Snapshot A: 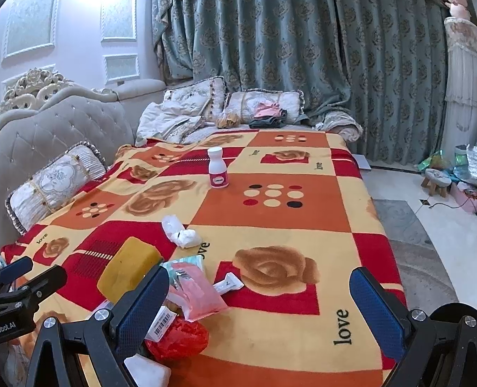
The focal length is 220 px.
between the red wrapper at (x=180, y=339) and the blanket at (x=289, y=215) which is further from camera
blanket
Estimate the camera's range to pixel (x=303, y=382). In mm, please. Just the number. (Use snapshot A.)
166
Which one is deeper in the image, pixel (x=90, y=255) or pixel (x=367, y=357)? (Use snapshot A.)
pixel (x=90, y=255)
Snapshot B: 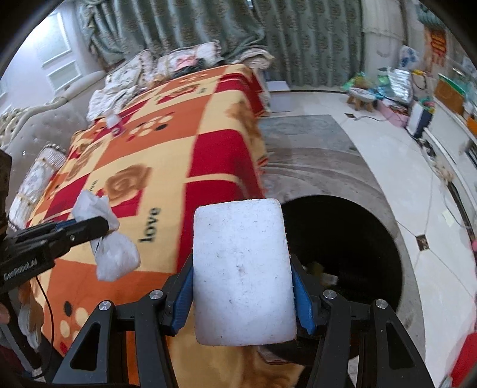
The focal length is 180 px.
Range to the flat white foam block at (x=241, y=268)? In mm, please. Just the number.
92
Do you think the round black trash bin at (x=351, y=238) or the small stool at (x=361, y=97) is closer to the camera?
round black trash bin
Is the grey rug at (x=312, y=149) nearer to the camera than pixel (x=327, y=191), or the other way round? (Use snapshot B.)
pixel (x=327, y=191)
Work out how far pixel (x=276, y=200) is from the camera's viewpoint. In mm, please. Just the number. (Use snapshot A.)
504
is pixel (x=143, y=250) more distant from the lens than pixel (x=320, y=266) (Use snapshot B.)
No.
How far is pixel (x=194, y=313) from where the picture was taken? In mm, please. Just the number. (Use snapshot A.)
216
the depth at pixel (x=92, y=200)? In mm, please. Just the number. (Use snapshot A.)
749
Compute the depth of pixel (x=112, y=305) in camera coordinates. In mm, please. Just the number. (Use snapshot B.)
60
